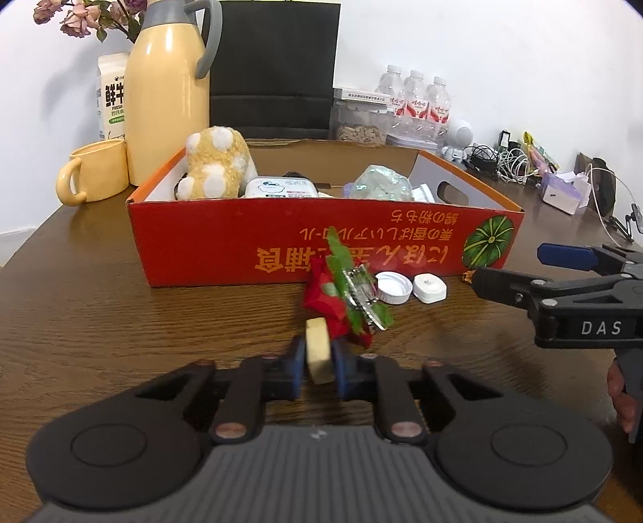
Query: What distance separates pixel (146, 182) from the camera, in millimetres? Leave out the unit.
Result: 197
Query: What distance separates pixel (387, 65) from the camera, in millimetres? Leave out the unit.
Result: 578
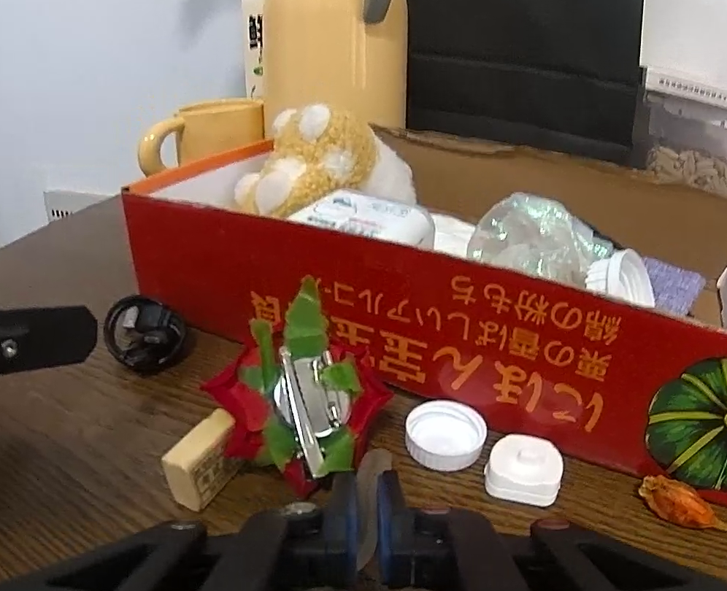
Query: What distance separates pixel (680, 398) from the camera, in millimetres? Leave out the unit.
Result: 157
Query: What distance separates pixel (240, 444) from the camera, in millimetres? Leave out the unit.
Result: 170
